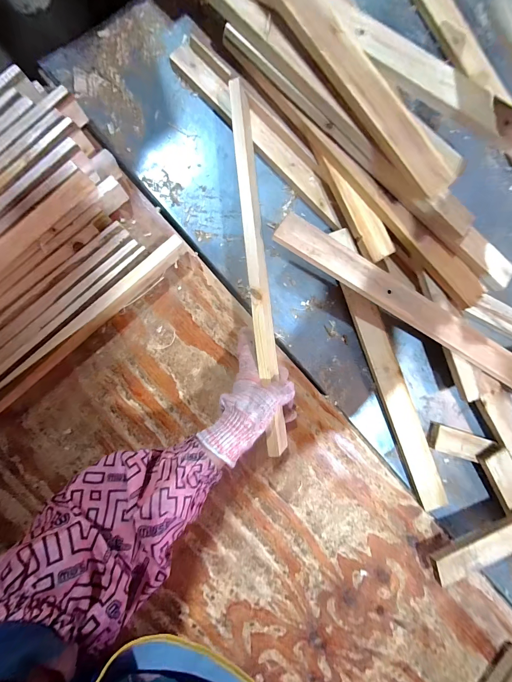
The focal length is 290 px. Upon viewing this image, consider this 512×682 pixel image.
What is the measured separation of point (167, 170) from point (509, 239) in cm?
57.0

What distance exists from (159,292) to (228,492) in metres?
0.30

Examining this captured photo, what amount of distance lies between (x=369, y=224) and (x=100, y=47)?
458mm

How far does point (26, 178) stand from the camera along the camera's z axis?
1.074ft

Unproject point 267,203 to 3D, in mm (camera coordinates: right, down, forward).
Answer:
(18, -211, 445)

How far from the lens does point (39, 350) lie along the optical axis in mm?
368

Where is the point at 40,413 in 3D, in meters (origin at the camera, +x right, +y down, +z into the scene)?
(-0.299, 0.101, 0.403)

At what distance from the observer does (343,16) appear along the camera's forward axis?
34.0cm

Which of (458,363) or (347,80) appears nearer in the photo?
(347,80)

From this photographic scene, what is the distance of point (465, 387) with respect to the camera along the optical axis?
427mm

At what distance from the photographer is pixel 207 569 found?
0.42m

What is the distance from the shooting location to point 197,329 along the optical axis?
1.376 ft

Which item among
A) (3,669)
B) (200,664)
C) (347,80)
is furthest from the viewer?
(347,80)

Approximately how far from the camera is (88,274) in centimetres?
37.4

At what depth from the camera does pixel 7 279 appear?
35.9 centimetres

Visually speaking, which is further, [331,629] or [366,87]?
[331,629]

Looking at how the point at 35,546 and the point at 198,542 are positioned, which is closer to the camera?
the point at 35,546

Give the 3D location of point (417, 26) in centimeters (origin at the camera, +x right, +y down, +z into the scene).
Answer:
(25.7, -50.2, 46.3)

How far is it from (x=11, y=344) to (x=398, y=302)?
50.2 centimetres

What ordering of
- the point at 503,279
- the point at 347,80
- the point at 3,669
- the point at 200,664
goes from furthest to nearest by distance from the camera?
the point at 503,279
the point at 347,80
the point at 200,664
the point at 3,669

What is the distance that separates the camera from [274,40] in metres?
0.35

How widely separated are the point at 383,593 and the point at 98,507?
0.44 metres

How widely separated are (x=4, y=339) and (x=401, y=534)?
0.62 metres
